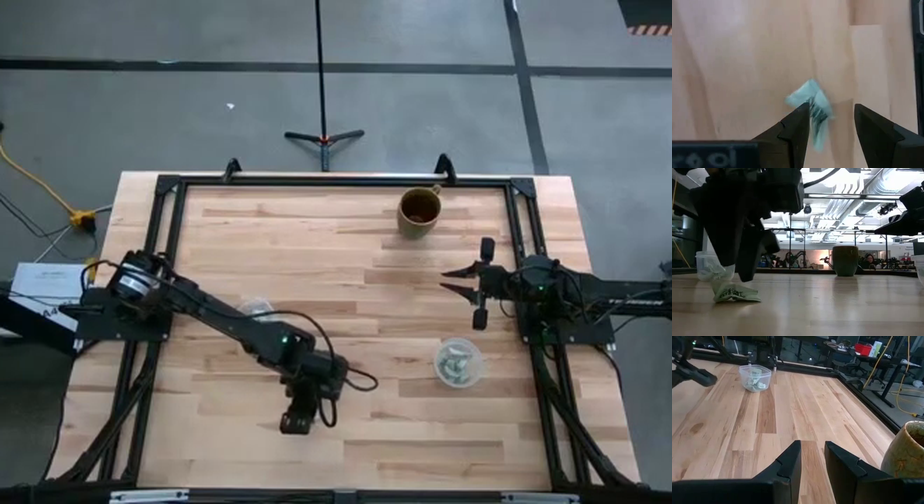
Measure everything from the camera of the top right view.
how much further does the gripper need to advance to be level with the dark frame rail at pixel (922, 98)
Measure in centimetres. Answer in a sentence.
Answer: The forward distance from the fingertips along the approach axis to the dark frame rail at pixel (922, 98) is 9.2 centimetres.
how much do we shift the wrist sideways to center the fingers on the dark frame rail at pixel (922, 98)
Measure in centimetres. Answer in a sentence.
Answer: The TCP must translate sideways to align with the dark frame rail at pixel (922, 98), by 13.0 centimetres to the right.
